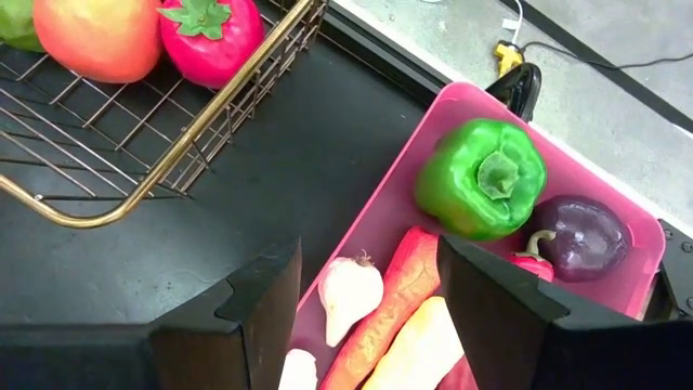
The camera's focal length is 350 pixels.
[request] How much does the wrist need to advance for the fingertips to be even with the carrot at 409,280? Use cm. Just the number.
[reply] 10.7
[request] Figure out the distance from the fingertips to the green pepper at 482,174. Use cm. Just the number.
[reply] 13.3
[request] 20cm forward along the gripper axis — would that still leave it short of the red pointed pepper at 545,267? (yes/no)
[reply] no
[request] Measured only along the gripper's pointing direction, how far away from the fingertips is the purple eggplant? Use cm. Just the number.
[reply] 11.2
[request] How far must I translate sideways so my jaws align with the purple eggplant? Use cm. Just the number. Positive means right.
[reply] 15.4
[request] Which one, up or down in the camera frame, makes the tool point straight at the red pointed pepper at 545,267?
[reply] down
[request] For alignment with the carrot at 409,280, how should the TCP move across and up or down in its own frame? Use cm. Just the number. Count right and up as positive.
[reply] (3.3, -8.3)
